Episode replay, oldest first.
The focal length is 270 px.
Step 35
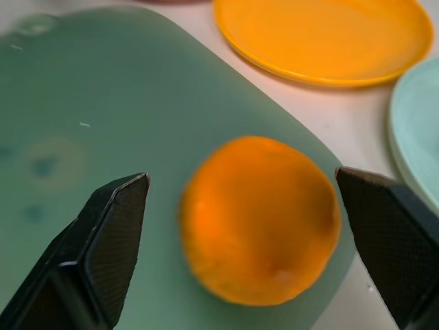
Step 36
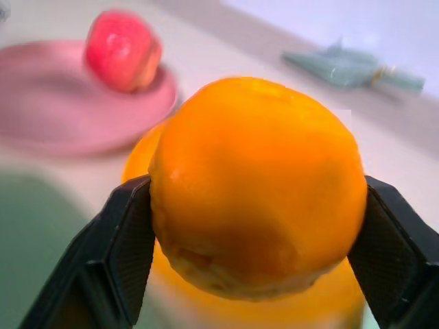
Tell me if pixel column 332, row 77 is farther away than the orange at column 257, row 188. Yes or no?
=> yes
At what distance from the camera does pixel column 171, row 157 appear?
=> around 70 millimetres
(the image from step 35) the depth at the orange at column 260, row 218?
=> around 103 millimetres
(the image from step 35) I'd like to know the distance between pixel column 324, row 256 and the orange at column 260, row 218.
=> around 27 millimetres
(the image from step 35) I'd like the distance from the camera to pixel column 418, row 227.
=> around 62 millimetres
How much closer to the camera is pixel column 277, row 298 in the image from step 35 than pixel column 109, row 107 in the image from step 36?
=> 169 millimetres
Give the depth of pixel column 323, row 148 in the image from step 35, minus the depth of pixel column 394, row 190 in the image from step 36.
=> 118 millimetres
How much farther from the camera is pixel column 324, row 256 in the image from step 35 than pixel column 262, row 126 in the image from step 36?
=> 31 millimetres
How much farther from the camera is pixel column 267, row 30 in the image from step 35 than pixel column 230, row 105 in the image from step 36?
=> 191 millimetres
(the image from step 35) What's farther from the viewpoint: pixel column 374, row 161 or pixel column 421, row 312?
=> pixel column 374, row 161
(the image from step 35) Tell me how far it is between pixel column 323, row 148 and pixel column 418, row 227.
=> around 134 millimetres
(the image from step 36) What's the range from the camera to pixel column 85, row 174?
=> around 209 millimetres
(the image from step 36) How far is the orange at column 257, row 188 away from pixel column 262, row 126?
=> around 16 millimetres
